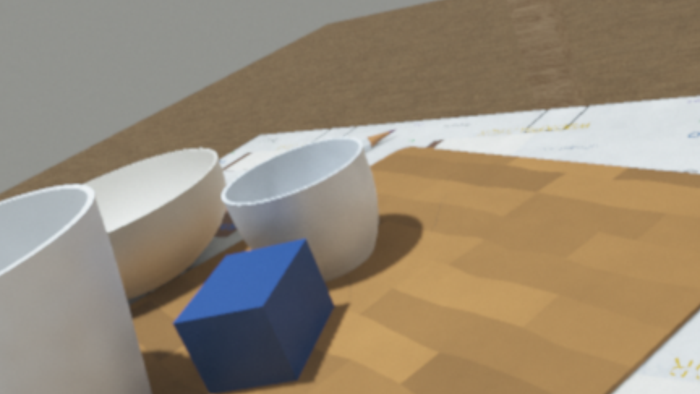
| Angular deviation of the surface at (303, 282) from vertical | 0° |
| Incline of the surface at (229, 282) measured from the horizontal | 0° |
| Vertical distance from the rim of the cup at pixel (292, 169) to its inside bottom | 2 inches |
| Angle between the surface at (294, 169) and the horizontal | 88° |
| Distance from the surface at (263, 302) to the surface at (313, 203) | 3 inches |
